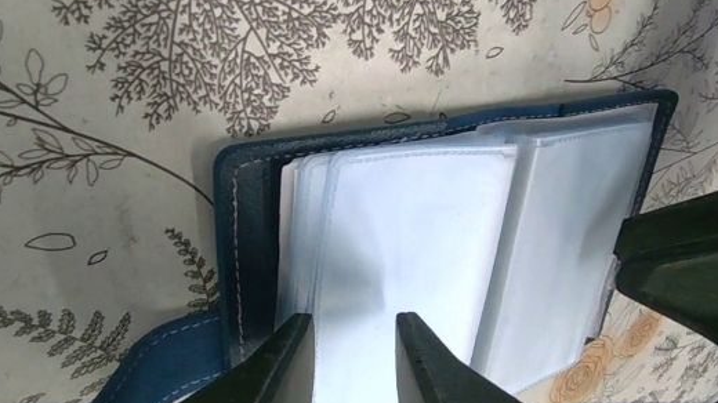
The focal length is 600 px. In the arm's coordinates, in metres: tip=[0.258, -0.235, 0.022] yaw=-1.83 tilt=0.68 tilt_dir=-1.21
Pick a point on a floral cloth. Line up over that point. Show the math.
Floral cloth: at (32, 53)
Spot straight below the gripper: (344, 308)
Error right in the picture ~ -0.057 m
Error up in the picture ~ 0.069 m
Picture right, in the arm's axes = (cos(yaw), sin(yaw)) = (cos(-1.83), sin(-1.83)) = (-0.256, -0.967)
Picture up, in the arm's axes = (-sin(yaw), cos(yaw)) = (0.967, -0.256)
Move = error right * picture right + error up * picture up = -0.057 * (-0.256, -0.967) + 0.069 * (0.967, -0.256) = (0.081, 0.037) m
New position = tip + move = (0.258, -0.235) + (0.081, 0.037) = (0.339, -0.198) m
Length of the move = sqrt(0.081**2 + 0.037**2) = 0.089 m
Lined up before moving (within 0.02 m)? 0.089 >= 0.02, so no
